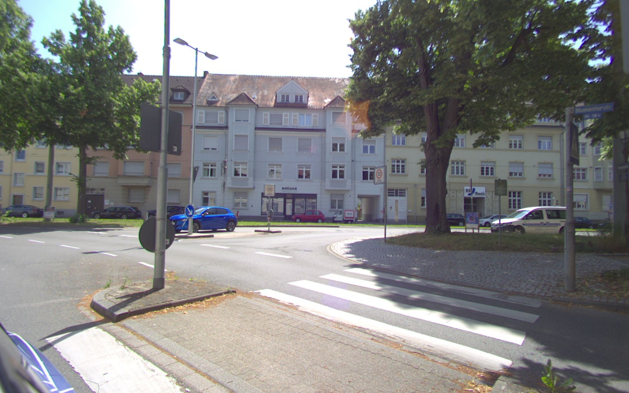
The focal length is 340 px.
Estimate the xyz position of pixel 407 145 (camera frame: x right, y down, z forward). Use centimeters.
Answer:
(1125, -610, 4126)

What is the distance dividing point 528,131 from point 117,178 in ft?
163

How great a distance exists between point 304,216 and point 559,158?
107ft

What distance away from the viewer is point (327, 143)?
40001 millimetres

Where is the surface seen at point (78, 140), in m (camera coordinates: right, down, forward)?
(-16.60, -3.85, 23.22)

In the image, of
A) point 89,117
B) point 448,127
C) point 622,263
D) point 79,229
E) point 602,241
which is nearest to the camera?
point 622,263

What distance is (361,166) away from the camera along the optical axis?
134 feet

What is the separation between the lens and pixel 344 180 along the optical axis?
39886 millimetres

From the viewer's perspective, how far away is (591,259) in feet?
28.2

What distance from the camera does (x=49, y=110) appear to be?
19.3 metres

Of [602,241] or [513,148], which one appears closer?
[602,241]

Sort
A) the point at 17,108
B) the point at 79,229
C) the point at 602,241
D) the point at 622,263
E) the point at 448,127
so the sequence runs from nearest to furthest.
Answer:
the point at 622,263
the point at 602,241
the point at 448,127
the point at 79,229
the point at 17,108

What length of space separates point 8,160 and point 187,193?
21.4m

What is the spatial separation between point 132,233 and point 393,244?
42.1 feet

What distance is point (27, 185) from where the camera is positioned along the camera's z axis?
38.7 metres

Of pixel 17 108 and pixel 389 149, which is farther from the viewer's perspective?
pixel 389 149

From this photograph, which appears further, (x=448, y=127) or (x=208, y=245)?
(x=448, y=127)

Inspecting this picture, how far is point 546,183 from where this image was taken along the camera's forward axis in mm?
42096

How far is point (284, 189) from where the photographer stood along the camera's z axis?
40273mm

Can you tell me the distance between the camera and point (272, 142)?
1601 inches

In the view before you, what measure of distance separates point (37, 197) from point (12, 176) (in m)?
3.64

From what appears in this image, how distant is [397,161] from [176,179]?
88.0 feet

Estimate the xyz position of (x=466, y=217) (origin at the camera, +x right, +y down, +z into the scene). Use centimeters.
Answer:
(854, 115, 1919)
